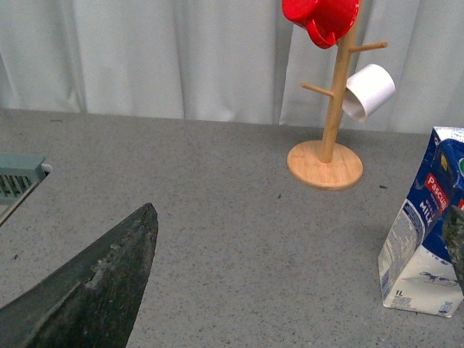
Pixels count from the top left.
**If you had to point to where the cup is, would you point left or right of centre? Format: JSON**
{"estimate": "right"}

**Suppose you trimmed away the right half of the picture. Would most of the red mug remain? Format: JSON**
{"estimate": "no"}

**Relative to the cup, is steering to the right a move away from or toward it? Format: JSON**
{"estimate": "toward"}

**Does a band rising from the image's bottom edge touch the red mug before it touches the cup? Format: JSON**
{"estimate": "no"}

